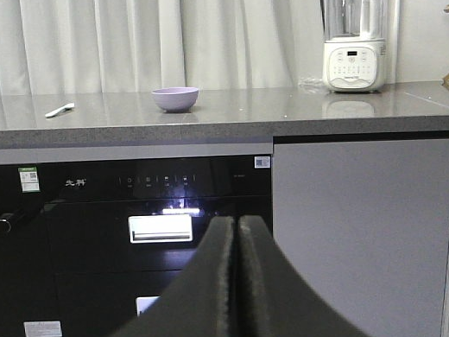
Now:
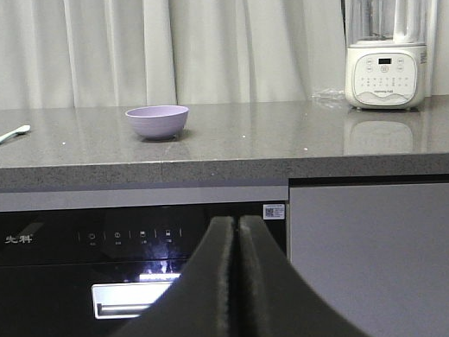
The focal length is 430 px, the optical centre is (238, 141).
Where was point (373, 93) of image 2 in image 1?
[343, 79]
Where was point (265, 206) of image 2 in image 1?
[256, 158]
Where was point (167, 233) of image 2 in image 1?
[185, 178]
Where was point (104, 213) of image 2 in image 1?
[138, 163]
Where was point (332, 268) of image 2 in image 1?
[306, 204]
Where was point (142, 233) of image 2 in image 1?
[166, 178]
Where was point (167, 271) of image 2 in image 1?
[184, 207]
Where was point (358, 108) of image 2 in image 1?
[333, 91]
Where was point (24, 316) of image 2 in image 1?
[77, 242]
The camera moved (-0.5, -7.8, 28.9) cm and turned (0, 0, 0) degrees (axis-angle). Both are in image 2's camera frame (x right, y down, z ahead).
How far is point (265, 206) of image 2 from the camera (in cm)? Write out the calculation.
Match in image 1: (256, 158)
Lens distortion: small
With the camera's turn undone = (256, 158) rotated by (0, 0, 0) degrees = (256, 158)
Shift in y = 158 - 206 = -48 px
Pixels from centre = 158 - 141 = 17 px
Depth = (focal length * move down - pixels from centre * move ahead) / shift = (430 * (-7.8) - 17 * 28.9) / (-48) = (-3354 - 491.3) / (-48) = -3845.3 / (-48) = 80.1 cm
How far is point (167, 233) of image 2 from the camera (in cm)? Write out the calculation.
Match in image 1: (185, 178)
Lens distortion: small
With the camera's turn undone = (185, 178) rotated by (0, 0, 0) degrees = (185, 178)
Shift in y = 178 - 233 = -55 px
Pixels from centre = 178 - 141 = 37 px
Depth = (focal length * move down - pixels from centre * move ahead) / shift = (430 * (-7.8) - 37 * 28.9) / (-55) = (-3354 - 1069.3) / (-55) = -4423.3 / (-55) = 80.4 cm
